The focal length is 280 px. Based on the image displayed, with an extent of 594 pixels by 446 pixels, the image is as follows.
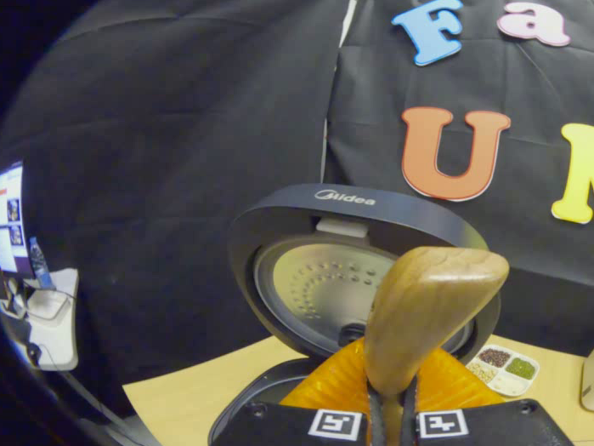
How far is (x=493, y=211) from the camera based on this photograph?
556 millimetres

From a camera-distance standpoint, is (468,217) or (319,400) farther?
(468,217)

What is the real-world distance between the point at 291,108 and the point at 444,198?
22.06 inches

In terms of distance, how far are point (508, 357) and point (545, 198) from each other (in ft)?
1.498

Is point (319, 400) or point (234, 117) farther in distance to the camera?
point (234, 117)

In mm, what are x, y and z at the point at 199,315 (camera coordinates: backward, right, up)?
(-940, -401, -381)

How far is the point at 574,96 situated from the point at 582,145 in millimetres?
170

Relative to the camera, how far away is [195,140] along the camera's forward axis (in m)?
0.805

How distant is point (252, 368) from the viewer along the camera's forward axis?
435 millimetres

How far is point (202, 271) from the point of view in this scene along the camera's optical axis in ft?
3.029

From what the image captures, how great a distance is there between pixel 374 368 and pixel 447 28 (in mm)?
979

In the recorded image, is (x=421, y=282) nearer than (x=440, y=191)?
Yes

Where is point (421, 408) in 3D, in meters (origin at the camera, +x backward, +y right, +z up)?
(-0.066, 0.036, -0.075)

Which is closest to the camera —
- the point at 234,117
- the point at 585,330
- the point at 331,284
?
the point at 331,284

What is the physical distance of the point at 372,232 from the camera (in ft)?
0.430

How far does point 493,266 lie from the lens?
60 millimetres

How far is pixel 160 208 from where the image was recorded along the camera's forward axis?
0.808 metres

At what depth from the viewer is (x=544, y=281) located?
1.458 feet

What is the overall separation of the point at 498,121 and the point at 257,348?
0.854 meters

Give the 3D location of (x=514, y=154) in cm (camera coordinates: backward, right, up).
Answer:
(-50.3, 53.7, 21.2)

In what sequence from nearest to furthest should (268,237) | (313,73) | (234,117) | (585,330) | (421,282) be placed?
1. (421,282)
2. (268,237)
3. (585,330)
4. (313,73)
5. (234,117)

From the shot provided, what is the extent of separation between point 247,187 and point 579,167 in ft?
3.233

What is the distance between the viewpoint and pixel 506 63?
1.539 ft
